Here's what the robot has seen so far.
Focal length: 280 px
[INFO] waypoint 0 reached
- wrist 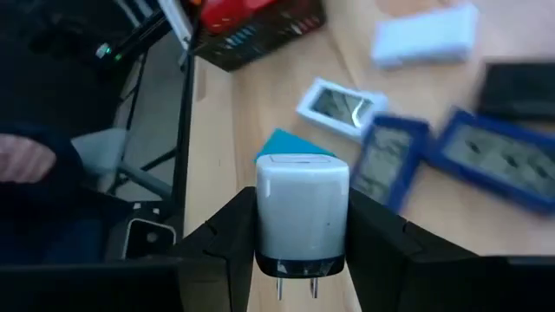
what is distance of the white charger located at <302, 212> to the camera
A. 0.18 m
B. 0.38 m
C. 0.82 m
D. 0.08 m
D
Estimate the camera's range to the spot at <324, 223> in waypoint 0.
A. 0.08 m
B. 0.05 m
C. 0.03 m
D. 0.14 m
A
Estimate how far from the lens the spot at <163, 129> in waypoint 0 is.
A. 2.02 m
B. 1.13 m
A
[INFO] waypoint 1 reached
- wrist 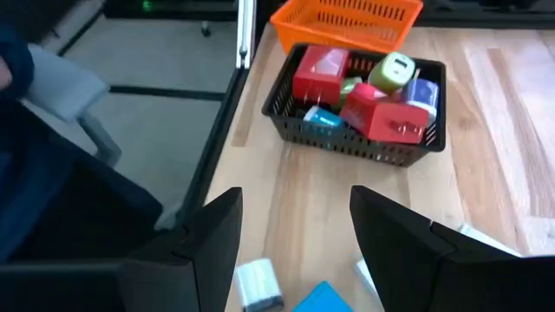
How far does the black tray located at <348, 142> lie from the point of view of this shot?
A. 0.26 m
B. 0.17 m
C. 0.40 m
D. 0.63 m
A
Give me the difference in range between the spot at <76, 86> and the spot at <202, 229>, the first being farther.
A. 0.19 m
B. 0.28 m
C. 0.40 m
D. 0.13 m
C
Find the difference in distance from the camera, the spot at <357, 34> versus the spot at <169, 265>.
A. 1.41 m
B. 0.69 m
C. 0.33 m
C
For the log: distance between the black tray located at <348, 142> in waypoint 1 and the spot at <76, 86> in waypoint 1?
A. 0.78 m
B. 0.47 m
B
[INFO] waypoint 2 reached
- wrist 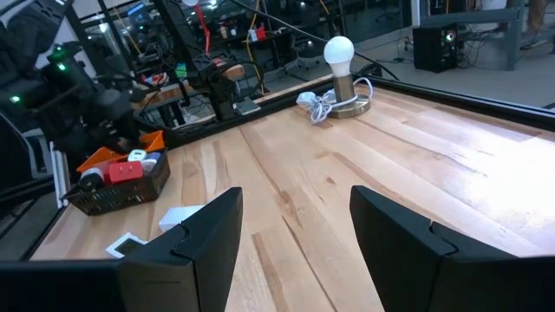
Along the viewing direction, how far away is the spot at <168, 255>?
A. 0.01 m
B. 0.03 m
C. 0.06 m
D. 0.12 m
C
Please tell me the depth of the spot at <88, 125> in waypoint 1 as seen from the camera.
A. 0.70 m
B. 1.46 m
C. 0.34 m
A
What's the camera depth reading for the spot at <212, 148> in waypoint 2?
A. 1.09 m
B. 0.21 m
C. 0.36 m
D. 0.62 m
D
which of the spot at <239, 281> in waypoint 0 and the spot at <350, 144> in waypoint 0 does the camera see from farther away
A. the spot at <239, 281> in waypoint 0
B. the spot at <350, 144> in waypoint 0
B
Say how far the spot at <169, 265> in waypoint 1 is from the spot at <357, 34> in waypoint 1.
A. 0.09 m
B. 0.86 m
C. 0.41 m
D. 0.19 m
C
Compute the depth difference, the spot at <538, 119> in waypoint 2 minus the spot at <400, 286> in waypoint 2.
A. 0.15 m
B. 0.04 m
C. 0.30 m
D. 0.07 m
C
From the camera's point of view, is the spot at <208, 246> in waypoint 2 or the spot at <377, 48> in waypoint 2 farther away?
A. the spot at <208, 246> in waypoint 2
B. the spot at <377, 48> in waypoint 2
B
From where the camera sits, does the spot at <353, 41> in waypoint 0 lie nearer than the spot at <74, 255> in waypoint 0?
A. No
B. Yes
B
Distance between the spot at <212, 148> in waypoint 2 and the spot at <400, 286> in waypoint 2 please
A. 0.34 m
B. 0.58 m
B
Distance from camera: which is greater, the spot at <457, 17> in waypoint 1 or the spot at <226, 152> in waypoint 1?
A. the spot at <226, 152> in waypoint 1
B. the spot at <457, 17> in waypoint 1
B
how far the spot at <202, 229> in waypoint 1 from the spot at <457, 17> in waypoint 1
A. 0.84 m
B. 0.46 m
B
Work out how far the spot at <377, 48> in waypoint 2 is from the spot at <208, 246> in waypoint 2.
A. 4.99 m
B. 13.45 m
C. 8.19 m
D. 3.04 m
A
